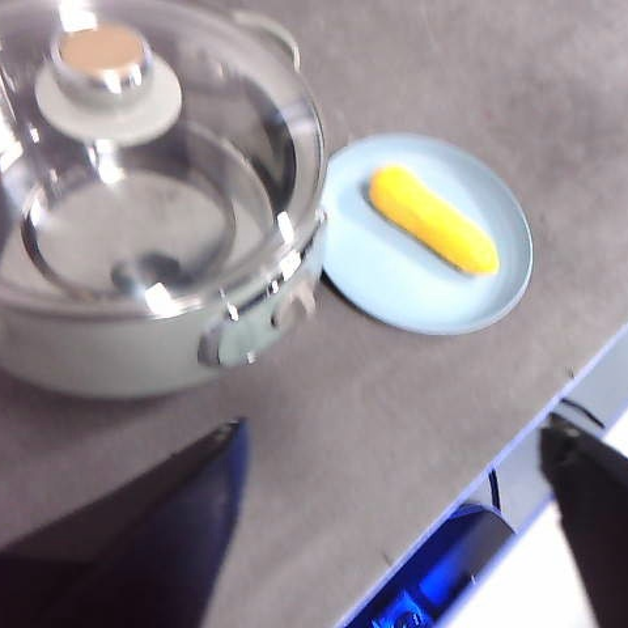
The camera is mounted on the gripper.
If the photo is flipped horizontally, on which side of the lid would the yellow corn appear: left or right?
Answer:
Left
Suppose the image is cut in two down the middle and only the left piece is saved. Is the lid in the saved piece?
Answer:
Yes
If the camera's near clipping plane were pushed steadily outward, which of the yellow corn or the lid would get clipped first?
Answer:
The lid
